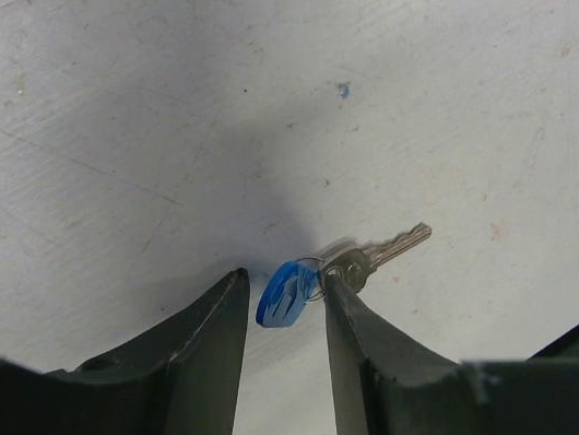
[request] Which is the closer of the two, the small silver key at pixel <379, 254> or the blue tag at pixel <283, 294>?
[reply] the blue tag
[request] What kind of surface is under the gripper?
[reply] It is a plain, pale grey surface with scratches and small marks.
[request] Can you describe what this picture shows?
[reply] Two dark gripper fingers are positioned around a key with a blue tag, which are joined by a thin metal ring and lie on a pale, scuffed surface.
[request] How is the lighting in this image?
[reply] The lighting is fairly dim, with soft shadows on the surface.
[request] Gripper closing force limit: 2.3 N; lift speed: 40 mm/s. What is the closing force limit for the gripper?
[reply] 2.3 N
